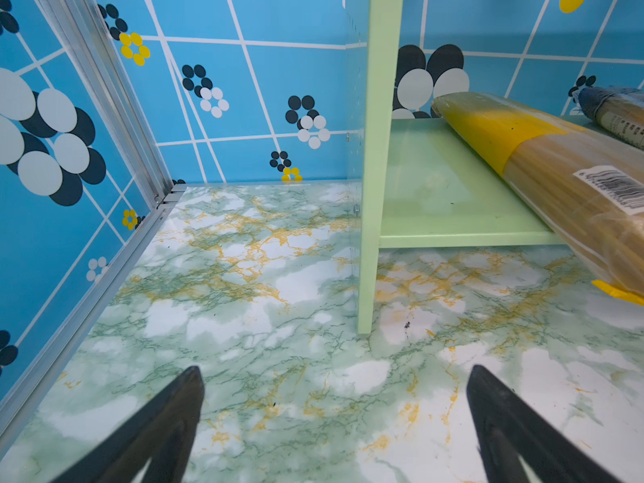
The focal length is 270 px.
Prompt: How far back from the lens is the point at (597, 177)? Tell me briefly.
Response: 148 millimetres, roughly.

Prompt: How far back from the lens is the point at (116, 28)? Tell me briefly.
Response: 360 millimetres, roughly.

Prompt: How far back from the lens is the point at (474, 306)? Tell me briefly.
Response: 282 millimetres, roughly.

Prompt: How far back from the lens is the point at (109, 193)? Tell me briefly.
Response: 412 millimetres, roughly.

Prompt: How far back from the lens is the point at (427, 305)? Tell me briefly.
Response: 286 millimetres, roughly.

